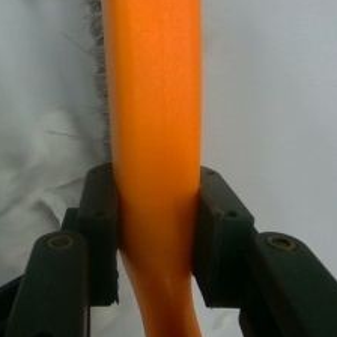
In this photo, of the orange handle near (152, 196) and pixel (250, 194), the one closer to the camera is the orange handle near (152, 196).
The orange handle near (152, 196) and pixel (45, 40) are 4 in apart.
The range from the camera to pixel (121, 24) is 3 in.
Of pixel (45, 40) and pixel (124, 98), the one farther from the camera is pixel (45, 40).
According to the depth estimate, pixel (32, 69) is 6 in from the camera.
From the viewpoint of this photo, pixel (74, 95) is 6 in away.
